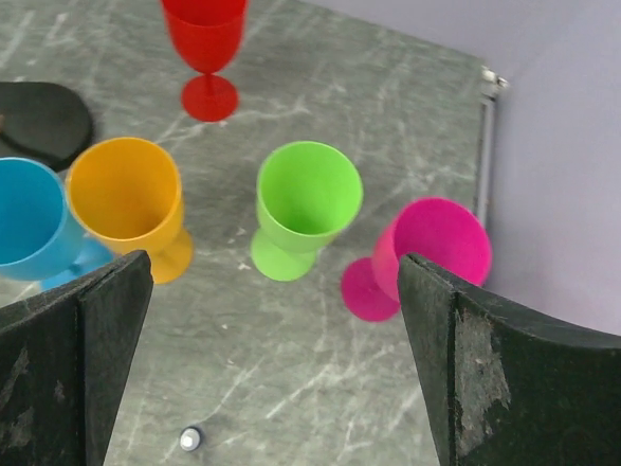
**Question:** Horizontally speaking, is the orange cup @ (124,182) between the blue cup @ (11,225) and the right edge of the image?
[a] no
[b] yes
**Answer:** b

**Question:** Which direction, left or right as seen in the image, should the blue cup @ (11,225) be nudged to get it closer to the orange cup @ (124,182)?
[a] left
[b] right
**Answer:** b

